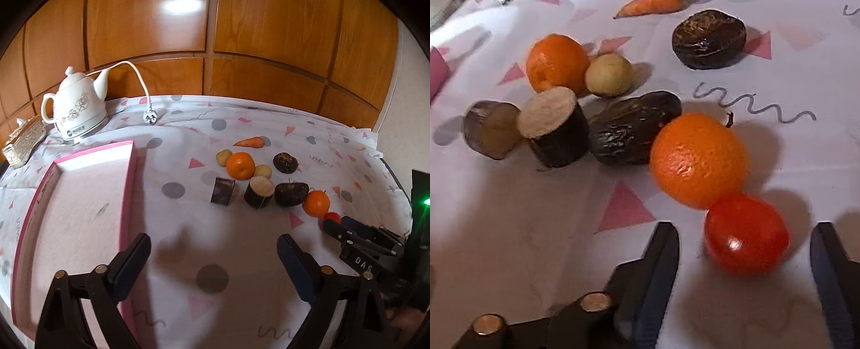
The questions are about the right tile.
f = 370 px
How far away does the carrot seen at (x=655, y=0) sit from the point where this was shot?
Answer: 9.9 inches
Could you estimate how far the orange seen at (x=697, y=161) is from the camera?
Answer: 5.2 inches
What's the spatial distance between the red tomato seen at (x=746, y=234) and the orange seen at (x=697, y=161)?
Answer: 1.3 inches
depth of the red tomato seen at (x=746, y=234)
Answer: 4.6 inches
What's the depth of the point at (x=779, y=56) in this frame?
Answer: 7.6 inches
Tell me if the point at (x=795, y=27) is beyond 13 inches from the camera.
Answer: no
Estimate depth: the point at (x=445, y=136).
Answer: 9.7 inches
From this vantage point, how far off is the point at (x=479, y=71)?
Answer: 11.3 inches
